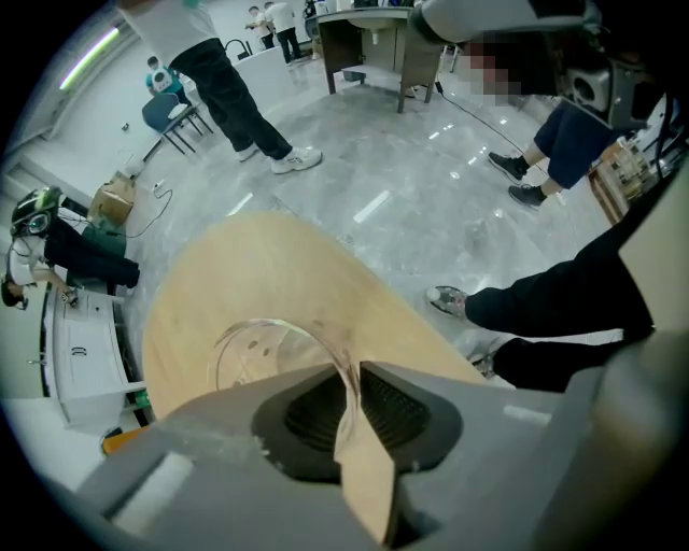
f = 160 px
Query: Point <406, 228> — depth? Use inches. No need to be exact. Don't use digits.
Result: Twenty-four inches.
Query: The round wooden table at <269, 269> — depth? Use inches. No need to be exact. Don't use digits.
Result: Six inches.
Query: Point <367, 157> — depth? Use inches. No need to be exact. Don't use digits.
Result: Twenty-eight inches.
Query: Point <374, 170> — depth? Use inches. No need to be exact. Don't use digits.
Result: Twenty-seven inches.
Query: Point <244, 255> — depth? Use inches. No need to be exact. Don't use digits.
Result: Six inches.
Query: Point <466, 280> — depth? Use inches. No need to be exact. Don't use digits.
Result: Twenty-two inches.
Query: Please tell me the depth of point <419, 307> as seen from the camera. Use inches. No need to be exact. Don't use digits.
Result: Twenty-two inches.
Query: depth from camera for point <447, 276>
Use inches. No need to be exact. Don't use digits.
Result: Twenty-three inches.
